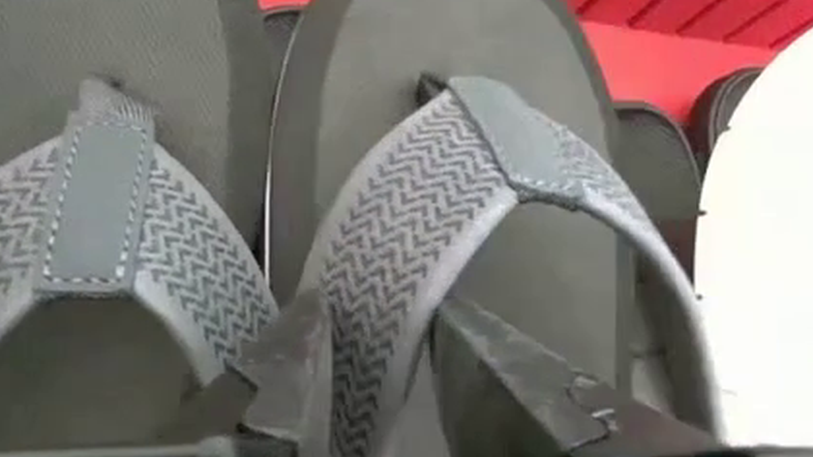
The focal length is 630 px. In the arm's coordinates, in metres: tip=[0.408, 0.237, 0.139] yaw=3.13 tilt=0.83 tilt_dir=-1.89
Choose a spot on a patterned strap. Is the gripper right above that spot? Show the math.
Patterned strap: at (477, 157)
Spot straight below the gripper: (382, 311)
Error right in the picture ≈ 0.011 m
Error up in the picture ≈ 0.023 m
Picture right, in the arm's axes = (cos(yaw), sin(yaw)) = (cos(3.13), sin(3.13)) = (-1.000, 0.012)
Picture up, in the arm's axes = (-sin(yaw), cos(yaw)) = (-0.012, -1.000)
Move = error right × picture right + error up × picture up = 0.011 × (-1.000, 0.012) + 0.023 × (-0.012, -1.000) = (-0.011, -0.023) m
Target = tip + move = (0.408, 0.237) + (-0.011, -0.023) = (0.397, 0.214) m
Distance to move = √((-0.011)² + (-0.023)²) = 0.025 m
Lined up (within 0.02 m)? 0.025 ≥ 0.02, so no
